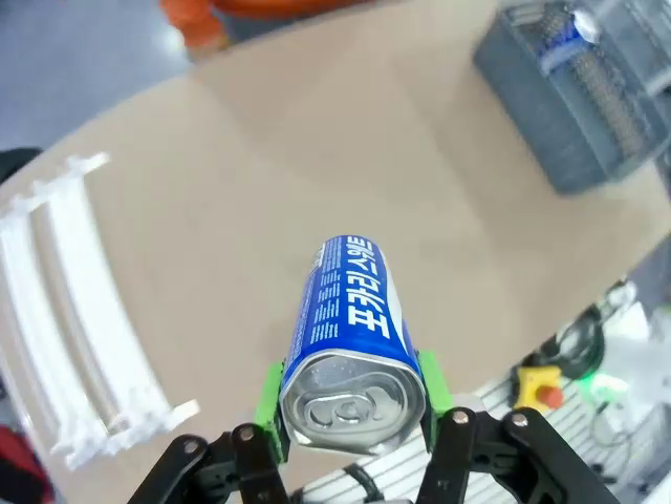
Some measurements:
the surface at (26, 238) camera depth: 419 millimeters
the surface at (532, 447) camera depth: 84 millimeters
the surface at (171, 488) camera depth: 79 millimeters
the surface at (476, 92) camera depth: 520 millimeters
